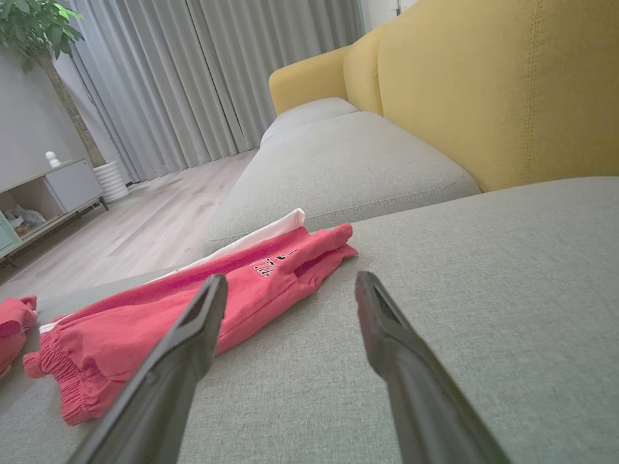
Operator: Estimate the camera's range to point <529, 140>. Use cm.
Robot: 51.8 cm
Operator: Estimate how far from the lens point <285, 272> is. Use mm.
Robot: 273 mm
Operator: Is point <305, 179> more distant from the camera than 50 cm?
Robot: yes
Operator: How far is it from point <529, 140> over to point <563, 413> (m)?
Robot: 0.475 m
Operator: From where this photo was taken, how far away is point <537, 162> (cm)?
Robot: 52.4 cm
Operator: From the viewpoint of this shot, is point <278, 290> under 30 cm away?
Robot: yes
